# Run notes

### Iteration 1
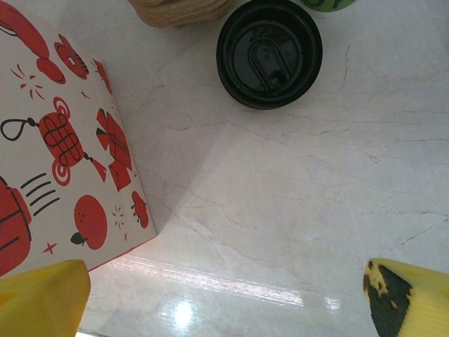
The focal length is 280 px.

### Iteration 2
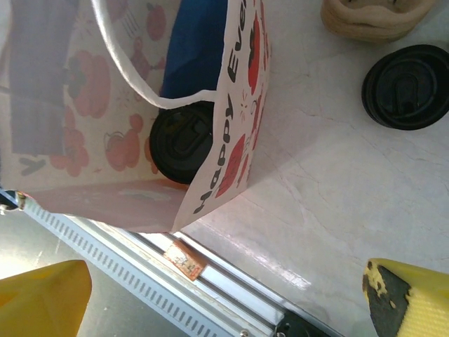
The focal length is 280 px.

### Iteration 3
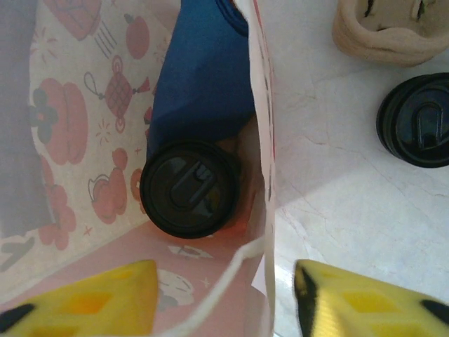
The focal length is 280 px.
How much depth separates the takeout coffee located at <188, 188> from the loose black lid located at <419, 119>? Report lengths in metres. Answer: 0.042 m
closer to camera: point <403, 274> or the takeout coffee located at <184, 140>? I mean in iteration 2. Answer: point <403, 274>
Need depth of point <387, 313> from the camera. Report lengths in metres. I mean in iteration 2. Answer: 0.080 m
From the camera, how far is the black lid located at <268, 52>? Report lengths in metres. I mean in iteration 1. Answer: 0.250 m
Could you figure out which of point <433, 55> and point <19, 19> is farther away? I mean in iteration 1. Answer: point <433, 55>
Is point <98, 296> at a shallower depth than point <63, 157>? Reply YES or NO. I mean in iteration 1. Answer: NO
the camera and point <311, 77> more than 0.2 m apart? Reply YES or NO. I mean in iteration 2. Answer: YES
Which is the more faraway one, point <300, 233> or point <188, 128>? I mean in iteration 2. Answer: point <300, 233>
